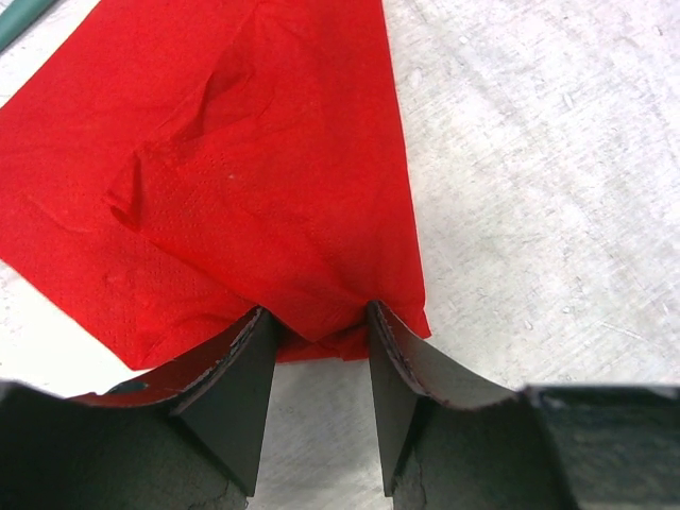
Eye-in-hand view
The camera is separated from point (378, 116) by 15.5 cm.
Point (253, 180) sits 14.1 cm from the camera.
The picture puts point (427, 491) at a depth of 6.4 cm.
